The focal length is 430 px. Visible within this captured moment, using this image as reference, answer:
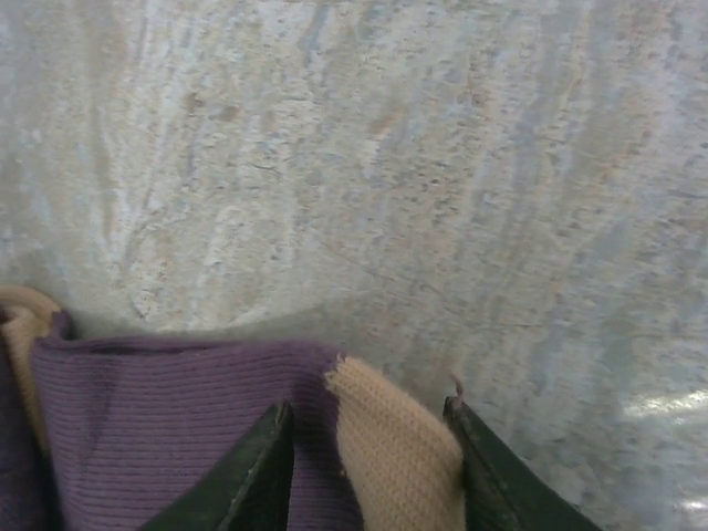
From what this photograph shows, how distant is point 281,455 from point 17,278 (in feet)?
0.431

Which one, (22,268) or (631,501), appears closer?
(631,501)

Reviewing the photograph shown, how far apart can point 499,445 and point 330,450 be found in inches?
1.63

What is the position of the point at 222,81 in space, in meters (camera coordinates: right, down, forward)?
(-0.039, -0.054, 0.125)

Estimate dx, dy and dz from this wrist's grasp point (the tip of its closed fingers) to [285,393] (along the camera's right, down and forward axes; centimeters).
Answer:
(-1.9, -0.5, 0.7)

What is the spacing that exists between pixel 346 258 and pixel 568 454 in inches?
2.57

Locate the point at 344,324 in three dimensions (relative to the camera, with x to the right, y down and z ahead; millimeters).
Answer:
(-3, 15, 108)

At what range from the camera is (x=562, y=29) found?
0.094m

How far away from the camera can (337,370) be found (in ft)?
0.295

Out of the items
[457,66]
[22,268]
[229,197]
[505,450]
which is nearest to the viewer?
[505,450]

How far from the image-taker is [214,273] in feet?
0.401

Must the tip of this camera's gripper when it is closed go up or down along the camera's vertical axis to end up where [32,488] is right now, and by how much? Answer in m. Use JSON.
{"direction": "down", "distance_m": 0.029}

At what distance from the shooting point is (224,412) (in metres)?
0.108

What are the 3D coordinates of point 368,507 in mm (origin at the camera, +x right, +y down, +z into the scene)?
(2, 47, 83)

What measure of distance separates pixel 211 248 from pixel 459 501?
8.9 centimetres

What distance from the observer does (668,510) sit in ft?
0.273

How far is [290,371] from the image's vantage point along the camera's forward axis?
0.329 ft

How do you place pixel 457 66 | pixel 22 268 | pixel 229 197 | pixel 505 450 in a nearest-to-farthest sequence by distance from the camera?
pixel 505 450, pixel 457 66, pixel 229 197, pixel 22 268

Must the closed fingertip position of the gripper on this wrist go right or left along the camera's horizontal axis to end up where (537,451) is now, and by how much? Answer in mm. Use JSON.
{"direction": "right", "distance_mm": 36}

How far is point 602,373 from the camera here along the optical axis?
88 mm

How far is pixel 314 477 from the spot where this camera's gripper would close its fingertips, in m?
0.019

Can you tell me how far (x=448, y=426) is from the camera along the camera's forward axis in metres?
0.086

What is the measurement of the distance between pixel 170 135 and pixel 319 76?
0.050 metres

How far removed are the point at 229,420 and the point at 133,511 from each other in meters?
0.036

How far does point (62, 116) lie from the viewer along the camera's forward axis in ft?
0.484

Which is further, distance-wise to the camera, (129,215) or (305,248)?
(129,215)
